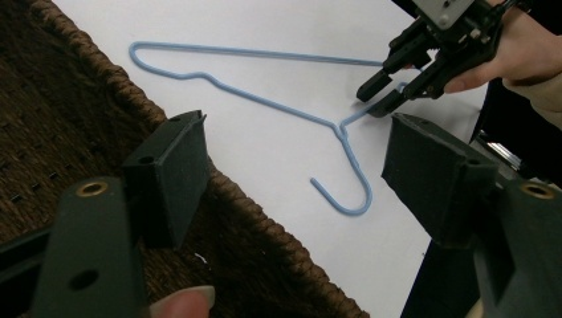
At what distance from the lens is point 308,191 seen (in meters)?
0.262

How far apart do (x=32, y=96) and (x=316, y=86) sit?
259mm

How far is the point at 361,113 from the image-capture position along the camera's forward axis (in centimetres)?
34.0

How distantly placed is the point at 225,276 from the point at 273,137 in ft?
0.471

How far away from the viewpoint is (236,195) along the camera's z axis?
10.5 cm

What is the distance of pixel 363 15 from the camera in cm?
45.9

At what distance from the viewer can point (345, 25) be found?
0.422 m

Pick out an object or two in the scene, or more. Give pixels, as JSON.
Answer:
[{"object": "hanger", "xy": [265, 101]}]

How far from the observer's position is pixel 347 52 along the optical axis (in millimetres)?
392

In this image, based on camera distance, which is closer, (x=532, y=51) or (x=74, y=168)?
(x=74, y=168)

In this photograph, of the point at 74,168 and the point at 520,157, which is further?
the point at 520,157

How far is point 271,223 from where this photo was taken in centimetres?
10.3

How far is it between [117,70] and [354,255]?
0.219 metres

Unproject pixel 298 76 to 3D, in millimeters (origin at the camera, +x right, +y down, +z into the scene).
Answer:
(20, -96, 333)

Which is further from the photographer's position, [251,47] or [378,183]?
[251,47]

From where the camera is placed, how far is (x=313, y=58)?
0.358 meters

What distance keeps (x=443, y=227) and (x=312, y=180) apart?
0.186 meters

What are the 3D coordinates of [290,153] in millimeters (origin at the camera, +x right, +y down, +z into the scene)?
(9, -6, 276)
